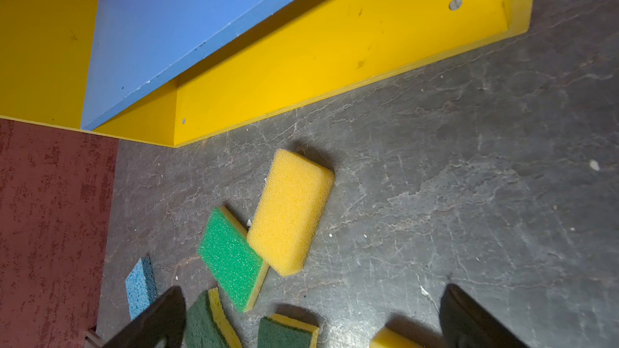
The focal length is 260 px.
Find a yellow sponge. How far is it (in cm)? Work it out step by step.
Position in the image: (299, 181)
Opposite edges: (269, 264), (307, 160)
Apparent size = sqrt((307 - 269)**2 + (264 - 160)**2) = 111 px
True size ~ 11.3 cm
Depth = focal length * true size / apparent size = 260 * 11.3 / 111 = 26.5 cm
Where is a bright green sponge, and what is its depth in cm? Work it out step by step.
Position in the image: (237, 265)
Opposite edges: (208, 222), (258, 294)
Apparent size = sqrt((258 - 208)**2 + (294 - 222)**2) = 88 px
True size ~ 11.6 cm
Depth = focal length * true size / apparent size = 260 * 11.6 / 88 = 34.3 cm
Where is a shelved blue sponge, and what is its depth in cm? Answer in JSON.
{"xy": [141, 283], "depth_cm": 46.7}
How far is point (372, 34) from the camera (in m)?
0.259
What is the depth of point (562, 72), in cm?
18.1
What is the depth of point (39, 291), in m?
0.572
